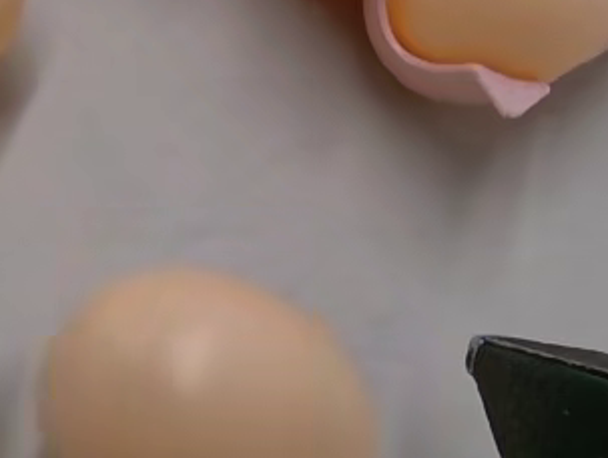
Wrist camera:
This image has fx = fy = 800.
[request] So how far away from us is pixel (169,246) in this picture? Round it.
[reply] 0.13m
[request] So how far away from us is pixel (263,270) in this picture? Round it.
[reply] 0.14m
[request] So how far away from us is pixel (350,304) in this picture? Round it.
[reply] 0.14m
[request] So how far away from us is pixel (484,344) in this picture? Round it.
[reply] 0.10m
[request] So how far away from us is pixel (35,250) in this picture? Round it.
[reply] 0.12m
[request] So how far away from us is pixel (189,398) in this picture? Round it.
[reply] 0.09m
